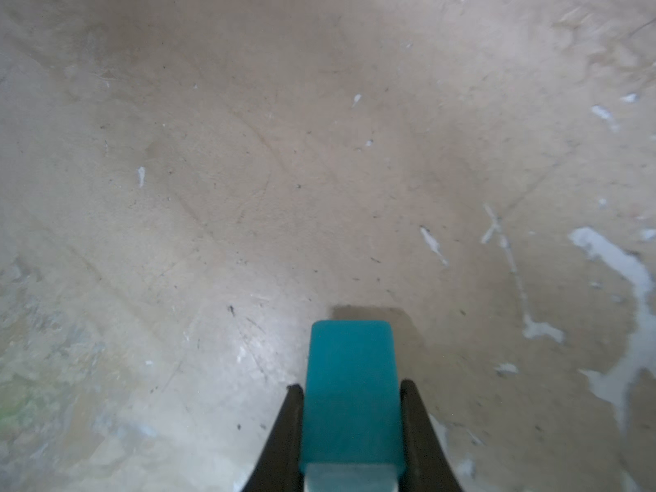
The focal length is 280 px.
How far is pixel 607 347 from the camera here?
10.4cm

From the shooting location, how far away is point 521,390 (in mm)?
106

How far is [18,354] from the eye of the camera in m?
0.133

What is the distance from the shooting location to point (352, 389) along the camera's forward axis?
0.083m

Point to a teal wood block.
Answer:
[351,358]

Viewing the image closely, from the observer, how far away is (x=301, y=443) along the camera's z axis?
2.82 inches

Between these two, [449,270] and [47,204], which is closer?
[449,270]

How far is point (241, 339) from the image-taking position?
0.120 metres

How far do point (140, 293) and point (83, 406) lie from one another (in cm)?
5.1

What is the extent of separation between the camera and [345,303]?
11.7cm

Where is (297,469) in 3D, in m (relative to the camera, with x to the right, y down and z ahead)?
(-0.007, 0.048, 0.065)

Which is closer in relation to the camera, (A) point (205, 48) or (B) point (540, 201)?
(B) point (540, 201)

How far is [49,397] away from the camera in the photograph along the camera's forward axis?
0.425 ft

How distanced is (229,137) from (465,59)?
11.1 cm

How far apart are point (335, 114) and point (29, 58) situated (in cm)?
15.4

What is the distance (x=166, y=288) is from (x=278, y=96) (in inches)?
3.73

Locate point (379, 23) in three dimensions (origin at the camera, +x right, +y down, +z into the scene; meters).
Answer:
(0.024, -0.096, 0.125)
